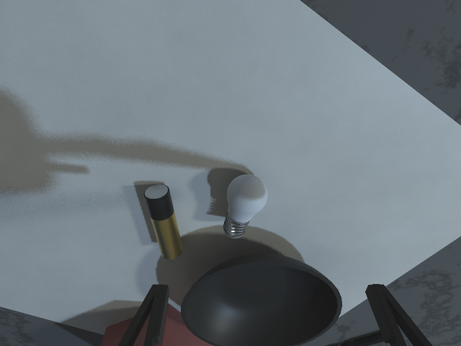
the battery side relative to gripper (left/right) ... Left.
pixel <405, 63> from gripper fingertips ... 118 mm.
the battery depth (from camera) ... 178 mm.
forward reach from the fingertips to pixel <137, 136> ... 69 mm.
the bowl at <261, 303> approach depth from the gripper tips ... 62 mm.
